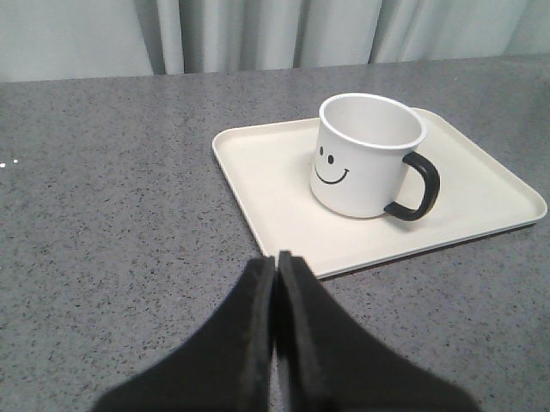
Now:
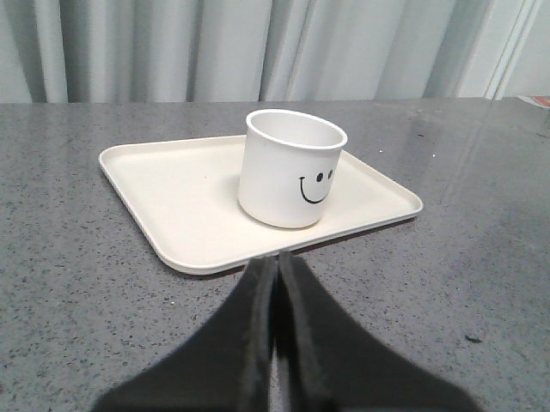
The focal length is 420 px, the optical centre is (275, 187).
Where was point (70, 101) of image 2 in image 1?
[185, 72]
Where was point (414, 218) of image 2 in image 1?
[534, 224]
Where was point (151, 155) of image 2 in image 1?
[258, 137]
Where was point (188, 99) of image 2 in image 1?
[295, 65]
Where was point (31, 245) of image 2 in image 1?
[157, 235]
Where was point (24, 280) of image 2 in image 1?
[152, 271]
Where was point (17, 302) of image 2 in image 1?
[147, 293]
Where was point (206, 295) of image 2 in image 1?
hidden
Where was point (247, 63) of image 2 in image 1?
[358, 24]
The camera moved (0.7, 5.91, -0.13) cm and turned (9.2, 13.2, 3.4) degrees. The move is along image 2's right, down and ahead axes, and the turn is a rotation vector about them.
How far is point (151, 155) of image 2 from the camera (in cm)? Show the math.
Match in image 1: (258, 137)
Lens distortion: small
With the camera's turn undone = (258, 137) rotated by (-9.2, -13.2, -3.4) degrees = (158, 208)
Disparity in y = 208 - 155 = 53 px
Pixels from centre = 208 - 187 = 21 px
Depth = (focal length · move down - pixels from centre · move ahead) / disparity = (420 · 5.91 - 21 · (-0.13)) / 53 = (2482.2 - (-2.73)) / 53 = 2484.93 / 53 = 46.9 cm
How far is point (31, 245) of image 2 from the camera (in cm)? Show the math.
Match in image 1: (157, 235)
Lens distortion: small
With the camera's turn undone = (157, 235) rotated by (-9.2, -13.2, -3.4) degrees = (42, 325)
Disparity in y = 325 - 245 = 80 px
Pixels from centre = 325 - 187 = 138 px
Depth = (focal length · move down - pixels from centre · move ahead) / disparity = (420 · 5.91 - 138 · (-0.13)) / 80 = (2482.2 - (-17.94)) / 80 = 2500.14 / 80 = 31.3 cm
